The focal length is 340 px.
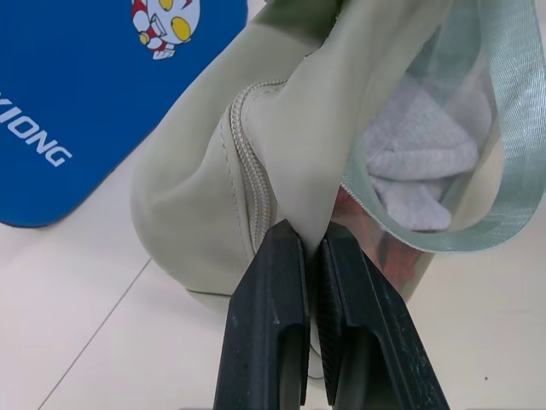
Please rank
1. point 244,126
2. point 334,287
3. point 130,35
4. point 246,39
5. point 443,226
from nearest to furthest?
point 334,287, point 244,126, point 246,39, point 443,226, point 130,35

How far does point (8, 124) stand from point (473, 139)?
334 millimetres

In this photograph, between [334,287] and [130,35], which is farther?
[130,35]

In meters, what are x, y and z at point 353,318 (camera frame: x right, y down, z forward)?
(0.015, 0.020, 0.061)

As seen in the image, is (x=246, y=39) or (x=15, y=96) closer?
(x=246, y=39)

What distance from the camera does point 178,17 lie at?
0.335m

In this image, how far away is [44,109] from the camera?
0.271 m

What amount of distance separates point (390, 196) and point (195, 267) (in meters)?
0.116

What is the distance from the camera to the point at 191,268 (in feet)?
0.439

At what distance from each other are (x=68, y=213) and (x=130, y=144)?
90 millimetres

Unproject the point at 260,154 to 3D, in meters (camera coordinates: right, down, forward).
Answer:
(-0.004, -0.015, 0.094)

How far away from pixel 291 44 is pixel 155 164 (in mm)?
66

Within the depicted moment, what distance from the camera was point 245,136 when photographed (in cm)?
9.9

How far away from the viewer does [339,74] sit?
0.090 meters

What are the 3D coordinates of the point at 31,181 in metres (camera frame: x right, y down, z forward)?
(-0.207, -0.021, 0.283)

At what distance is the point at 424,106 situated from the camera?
201 mm

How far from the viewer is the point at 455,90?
0.202 meters

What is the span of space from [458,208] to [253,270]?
18.1cm

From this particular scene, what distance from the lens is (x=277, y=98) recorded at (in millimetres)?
99

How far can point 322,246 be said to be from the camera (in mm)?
78

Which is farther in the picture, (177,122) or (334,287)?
(177,122)

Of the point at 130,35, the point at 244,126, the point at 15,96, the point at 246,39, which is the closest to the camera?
the point at 244,126

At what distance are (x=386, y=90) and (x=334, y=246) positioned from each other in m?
0.084
